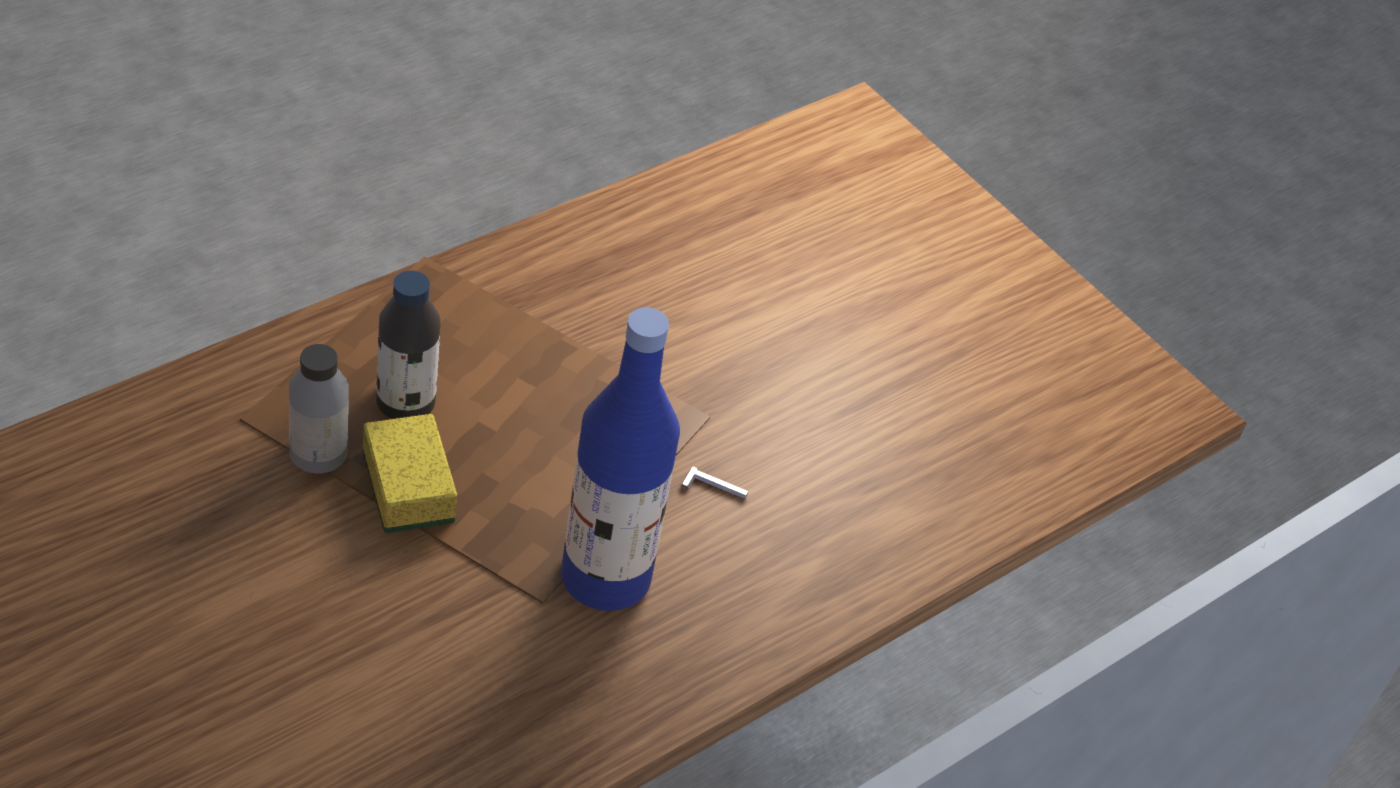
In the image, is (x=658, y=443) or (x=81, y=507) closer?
(x=658, y=443)

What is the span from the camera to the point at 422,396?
1.831 meters

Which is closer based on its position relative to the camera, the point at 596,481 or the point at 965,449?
the point at 596,481

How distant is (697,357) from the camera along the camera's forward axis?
1952mm

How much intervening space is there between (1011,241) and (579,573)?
0.645 meters

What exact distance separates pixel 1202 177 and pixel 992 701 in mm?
1107

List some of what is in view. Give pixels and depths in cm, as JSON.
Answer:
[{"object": "bottle", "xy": [408, 349], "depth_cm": 178.1}]

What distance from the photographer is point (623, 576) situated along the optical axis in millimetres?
1709

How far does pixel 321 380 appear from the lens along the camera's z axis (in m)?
1.726

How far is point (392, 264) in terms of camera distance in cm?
293.8

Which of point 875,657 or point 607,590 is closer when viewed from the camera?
point 607,590

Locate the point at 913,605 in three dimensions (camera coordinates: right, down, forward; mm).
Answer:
(180, 178, 1790)

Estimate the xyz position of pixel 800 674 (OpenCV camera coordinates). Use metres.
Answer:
(0.082, 0.228, 1.726)

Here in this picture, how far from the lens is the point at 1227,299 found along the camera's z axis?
312.2 cm

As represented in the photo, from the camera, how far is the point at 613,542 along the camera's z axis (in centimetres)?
167.4

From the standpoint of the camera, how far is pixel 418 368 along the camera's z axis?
180.2cm

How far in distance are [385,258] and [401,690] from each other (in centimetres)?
136.3

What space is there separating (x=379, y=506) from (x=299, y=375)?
0.422 ft
